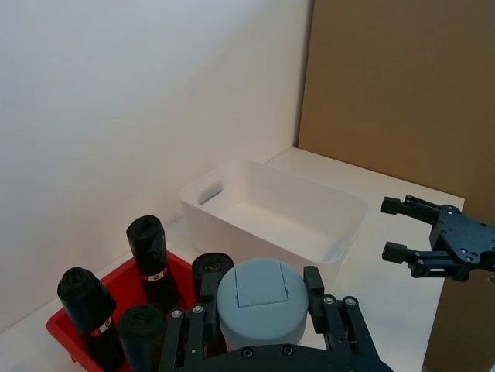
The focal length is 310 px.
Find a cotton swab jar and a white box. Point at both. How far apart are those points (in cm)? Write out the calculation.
Cotton swab jar: pixel (259, 303), depth ≈ 16.6 cm
White box: pixel (274, 210), depth ≈ 66.2 cm
Difference across the image ≈ 5.1 cm
Depth difference = 66.2 - 16.6 = 49.6 cm
Straight-line distance = √(difference across the image² + depth difference²) = √(5.1² + 49.6²) = 49.9 cm
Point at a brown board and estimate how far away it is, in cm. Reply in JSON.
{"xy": [402, 101], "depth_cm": 74.4}
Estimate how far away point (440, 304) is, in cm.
91.0
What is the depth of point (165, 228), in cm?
63.3
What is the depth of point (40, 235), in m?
0.43
